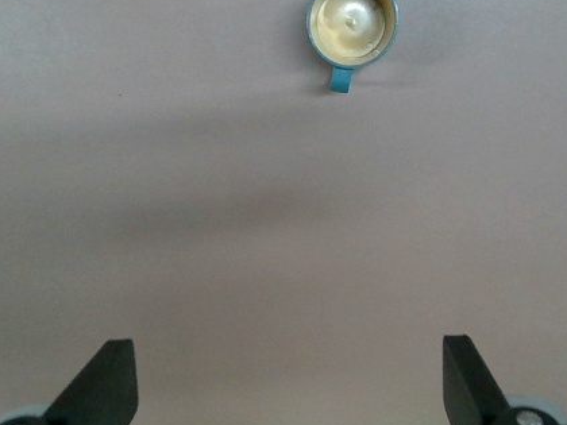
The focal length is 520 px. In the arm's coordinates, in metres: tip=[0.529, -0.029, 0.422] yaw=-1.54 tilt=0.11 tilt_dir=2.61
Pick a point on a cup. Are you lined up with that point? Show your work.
Cup: pixel (351, 10)
Spot straight below the gripper: (335, 127)
Gap right in the image ≈ 0.019 m
Gap up in the image ≈ 0.125 m
Image right, in the arm's axes = (cos(yaw), sin(yaw)) = (cos(-1.54), sin(-1.54)) = (0.031, -1.000)
Image up, in the arm's axes = (-sin(yaw), cos(yaw)) = (1.000, 0.031)
Move = gap right × image right + gap up × image up = 0.019 × (0.031, -1.000) + 0.125 × (1.000, 0.031) = (0.126, -0.015) m
Target = tip + move = (0.529, -0.029) + (0.126, -0.015) = (0.655, -0.044) m
Distance to move = √(0.126² + (-0.015)²) = 0.127 m
Lined up (within 0.02 m)? 0.127 ≥ 0.02, so no
